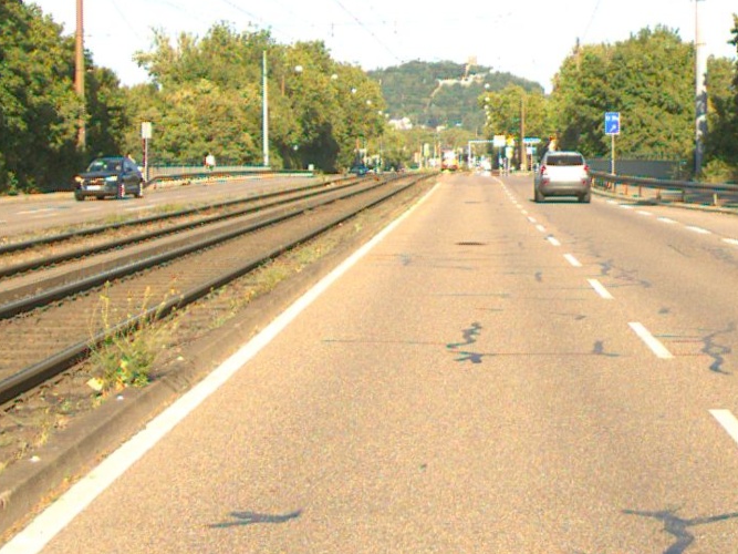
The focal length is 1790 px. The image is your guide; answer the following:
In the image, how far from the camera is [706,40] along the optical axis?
7633 cm

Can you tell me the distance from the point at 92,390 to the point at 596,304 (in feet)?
25.7

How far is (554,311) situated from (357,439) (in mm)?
8284

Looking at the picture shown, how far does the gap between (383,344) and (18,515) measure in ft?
24.1

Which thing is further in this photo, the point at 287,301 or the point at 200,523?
the point at 287,301

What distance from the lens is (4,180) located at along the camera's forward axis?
7884cm

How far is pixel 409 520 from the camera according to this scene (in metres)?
7.74

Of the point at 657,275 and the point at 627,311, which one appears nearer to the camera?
the point at 627,311

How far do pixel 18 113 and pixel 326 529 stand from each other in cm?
7125

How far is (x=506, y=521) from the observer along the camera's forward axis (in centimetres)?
764

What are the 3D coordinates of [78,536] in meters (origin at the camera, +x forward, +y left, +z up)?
(7.49, 1.18, -1.00)

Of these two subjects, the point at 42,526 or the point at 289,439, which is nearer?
the point at 42,526

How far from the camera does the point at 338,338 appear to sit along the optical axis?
15205 millimetres

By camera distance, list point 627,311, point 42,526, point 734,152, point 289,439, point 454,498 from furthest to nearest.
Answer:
point 734,152 > point 627,311 > point 289,439 > point 454,498 > point 42,526

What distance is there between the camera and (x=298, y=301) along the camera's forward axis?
18868mm

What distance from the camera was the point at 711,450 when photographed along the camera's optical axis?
31.2 feet

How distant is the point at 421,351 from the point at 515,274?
956cm

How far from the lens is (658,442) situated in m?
9.77

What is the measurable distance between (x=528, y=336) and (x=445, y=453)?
240 inches

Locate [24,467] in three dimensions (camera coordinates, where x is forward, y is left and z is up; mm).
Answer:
(8325, 1546, -810)

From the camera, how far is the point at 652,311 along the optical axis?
1784 cm

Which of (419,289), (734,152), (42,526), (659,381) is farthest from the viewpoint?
(734,152)

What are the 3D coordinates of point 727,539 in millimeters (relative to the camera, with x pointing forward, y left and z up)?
(7317, -1470, -1022)
